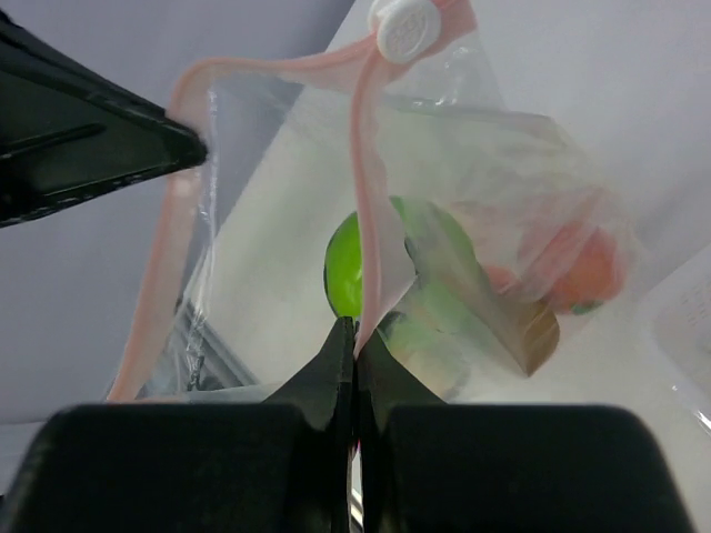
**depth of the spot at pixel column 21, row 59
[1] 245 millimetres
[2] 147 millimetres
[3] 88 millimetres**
[2] 147 millimetres

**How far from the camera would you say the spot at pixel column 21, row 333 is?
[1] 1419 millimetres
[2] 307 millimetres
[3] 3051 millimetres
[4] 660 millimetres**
[4] 660 millimetres

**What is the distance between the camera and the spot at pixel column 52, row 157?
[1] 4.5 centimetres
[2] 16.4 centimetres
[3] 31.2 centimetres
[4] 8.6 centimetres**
[2] 16.4 centimetres

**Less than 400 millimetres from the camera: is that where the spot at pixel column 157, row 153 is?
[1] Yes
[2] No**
[1] Yes

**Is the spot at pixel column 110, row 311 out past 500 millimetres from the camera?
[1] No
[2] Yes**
[2] Yes

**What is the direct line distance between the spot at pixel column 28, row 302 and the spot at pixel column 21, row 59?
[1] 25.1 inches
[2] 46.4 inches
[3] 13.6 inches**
[1] 25.1 inches

